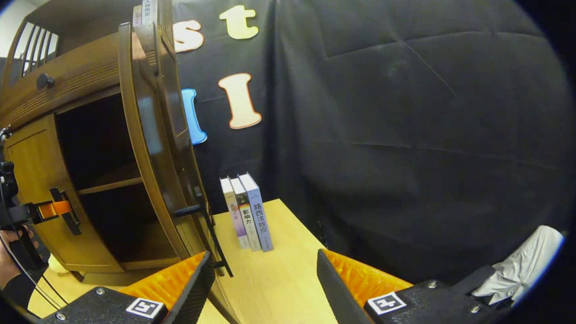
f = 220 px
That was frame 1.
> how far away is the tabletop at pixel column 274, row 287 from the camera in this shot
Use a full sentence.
Judging by eye, the tabletop at pixel column 274, row 287 is 17.9in from the camera.
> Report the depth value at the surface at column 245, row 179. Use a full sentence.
Along the camera's viewing axis, the surface at column 245, row 179 is 25.7in out.
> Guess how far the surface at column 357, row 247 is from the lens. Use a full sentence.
The range from the camera to the surface at column 357, row 247 is 32.1in.
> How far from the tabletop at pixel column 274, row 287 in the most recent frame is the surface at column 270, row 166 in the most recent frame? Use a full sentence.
The surface at column 270, row 166 in the most recent frame and the tabletop at pixel column 274, row 287 in the most recent frame sit about 29.2in from each other.
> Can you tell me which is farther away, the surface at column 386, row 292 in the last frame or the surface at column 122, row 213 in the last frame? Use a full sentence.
For the surface at column 386, row 292 in the last frame versus the surface at column 122, row 213 in the last frame, the deeper object is the surface at column 122, row 213 in the last frame.
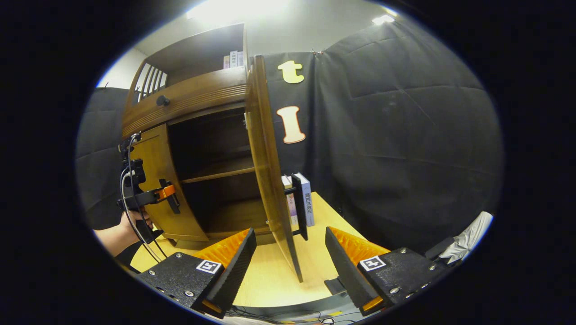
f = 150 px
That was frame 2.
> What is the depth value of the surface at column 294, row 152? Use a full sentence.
The depth of the surface at column 294, row 152 is 42.1in.
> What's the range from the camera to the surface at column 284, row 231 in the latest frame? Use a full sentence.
The camera is separated from the surface at column 284, row 231 in the latest frame by 7.2in.
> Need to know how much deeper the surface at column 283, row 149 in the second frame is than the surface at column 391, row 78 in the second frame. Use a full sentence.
The surface at column 283, row 149 in the second frame is more remote from the camera than the surface at column 391, row 78 in the second frame by 24.4in.
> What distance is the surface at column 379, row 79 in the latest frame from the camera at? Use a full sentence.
The distance between the camera and the surface at column 379, row 79 in the latest frame comes out to 19.3in.
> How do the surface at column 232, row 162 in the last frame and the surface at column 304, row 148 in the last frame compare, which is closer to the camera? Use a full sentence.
Of the surface at column 232, row 162 in the last frame and the surface at column 304, row 148 in the last frame, the one in front from the camera's view is the surface at column 232, row 162 in the last frame.
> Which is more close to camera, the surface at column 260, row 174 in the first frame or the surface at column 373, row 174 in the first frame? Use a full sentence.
Out of the surface at column 260, row 174 in the first frame and the surface at column 373, row 174 in the first frame, closest to the camera is the surface at column 373, row 174 in the first frame.
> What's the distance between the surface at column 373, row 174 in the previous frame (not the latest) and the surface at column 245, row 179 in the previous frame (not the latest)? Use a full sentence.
The actual distance between the surface at column 373, row 174 in the previous frame (not the latest) and the surface at column 245, row 179 in the previous frame (not the latest) is close to 16.8in.
